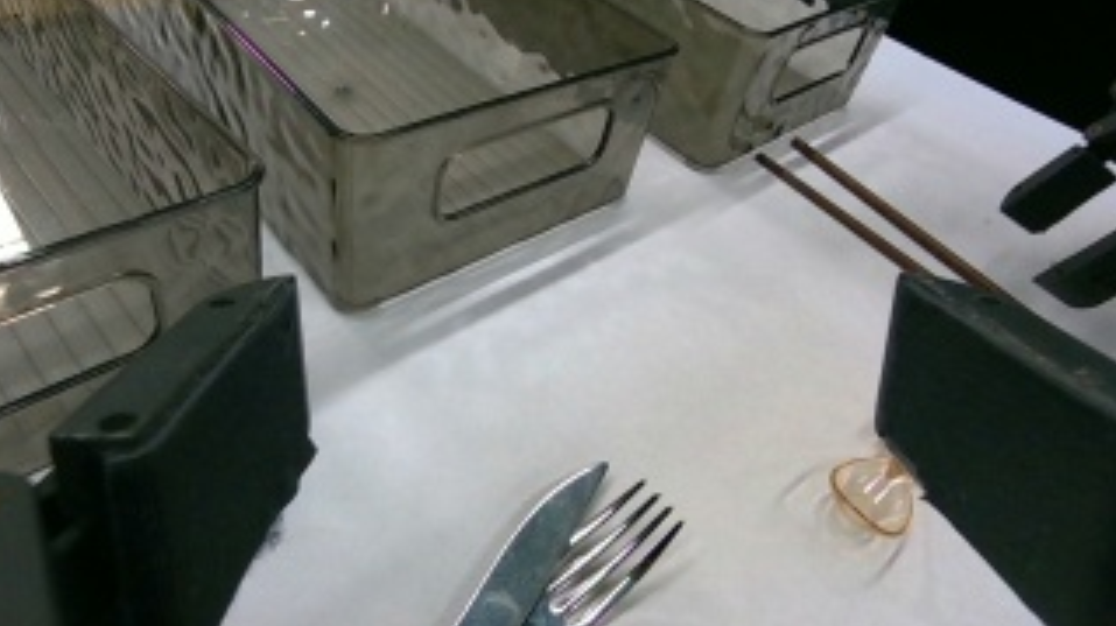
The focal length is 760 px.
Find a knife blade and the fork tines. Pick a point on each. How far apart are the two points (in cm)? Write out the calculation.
Knife blade: pixel (512, 585), depth ≈ 20.4 cm
Fork tines: pixel (599, 557), depth ≈ 22.0 cm
Difference in the image plane ≈ 2.5 cm
Depth difference = 22.0 - 20.4 = 1.6 cm
Total distance = sqrt(difference in the image plane^2 + depth difference^2) = sqrt(2.5^2 + 1.6^2) = 3.0 cm
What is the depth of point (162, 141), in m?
0.247
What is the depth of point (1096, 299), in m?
0.301
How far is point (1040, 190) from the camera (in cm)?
32.8
